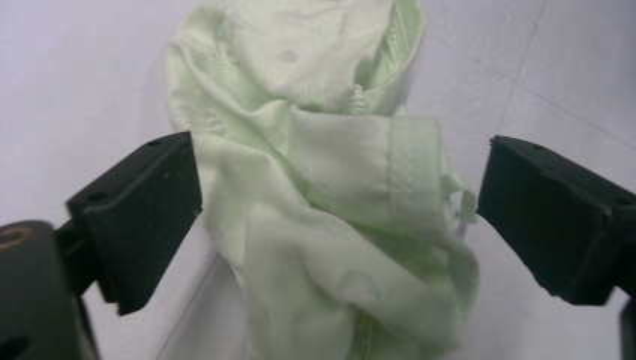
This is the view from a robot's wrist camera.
Could you work out the distance between the point at (194,59) and the crumpled pale green cloth at (330,186)? Tell me briefly.
=> My estimate is 3.2 inches.
Tell me the distance from the camera to the crumpled pale green cloth at (330,186). Tell me briefly.
=> I'd say 3.6 inches.
Which one is farther, camera-wise: the point at (254,57) or the point at (480,27)? Tell me briefly.
=> It's the point at (480,27).
Depth reading at the point at (341,321)? Tell me briefly.
=> Maybe 3.1 inches.
Is the point at (141,126) in excess of 11 inches from the lens? Return a boolean.
=> false
Let me know the depth of the point at (194,59). Tell me briefly.
=> The depth is 5.1 inches.
Find the distance between the point at (506,323) and the camera. Tell me briefly.
=> Roughly 5.6 inches from the viewpoint.
Let me know the depth of the point at (0,141). Tell me briefly.
=> Its depth is about 5.2 inches.
